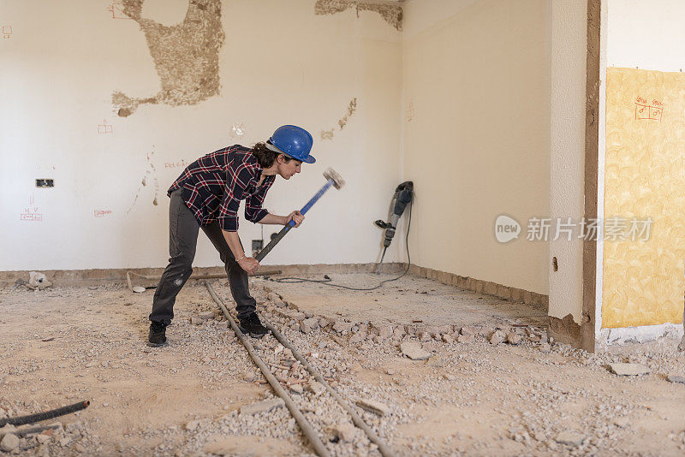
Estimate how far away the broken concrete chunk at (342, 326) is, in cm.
327.9
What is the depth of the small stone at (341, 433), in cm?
182.6
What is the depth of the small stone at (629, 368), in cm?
249.6
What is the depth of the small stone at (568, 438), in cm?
182.4
